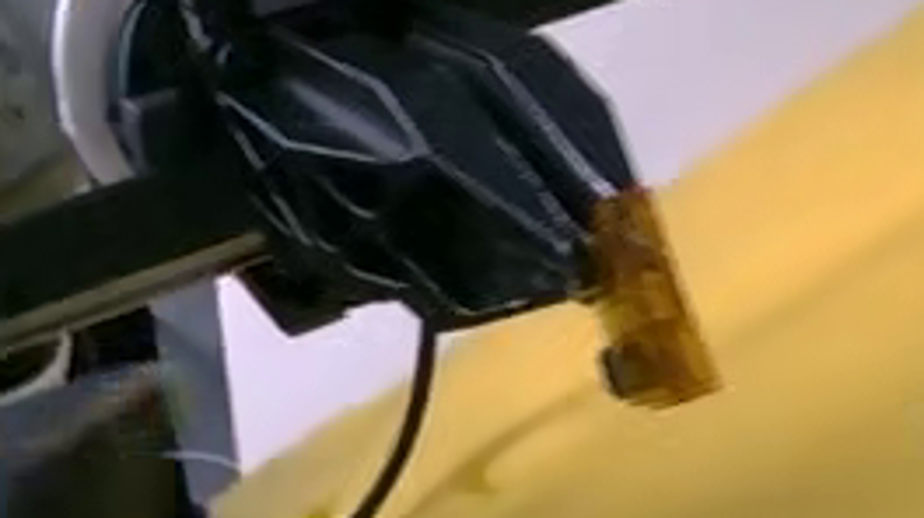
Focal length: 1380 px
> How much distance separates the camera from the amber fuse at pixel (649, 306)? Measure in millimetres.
It's about 123 mm away.
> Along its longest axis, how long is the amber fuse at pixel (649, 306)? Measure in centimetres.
I'd put the amber fuse at pixel (649, 306) at 2.0 cm.
